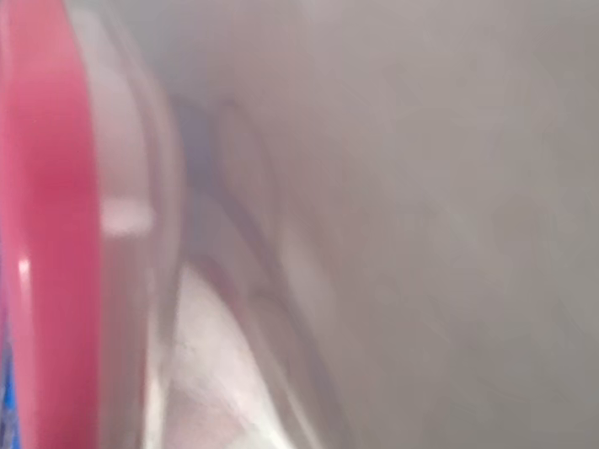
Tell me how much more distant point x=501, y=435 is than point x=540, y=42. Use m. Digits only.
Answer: 0.030
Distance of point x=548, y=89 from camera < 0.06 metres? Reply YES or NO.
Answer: NO.
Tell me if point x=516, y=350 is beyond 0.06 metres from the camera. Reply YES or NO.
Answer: YES.
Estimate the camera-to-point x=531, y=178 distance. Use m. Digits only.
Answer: 0.131
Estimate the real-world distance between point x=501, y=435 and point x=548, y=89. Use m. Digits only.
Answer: 0.072
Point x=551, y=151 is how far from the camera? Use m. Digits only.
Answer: 0.129
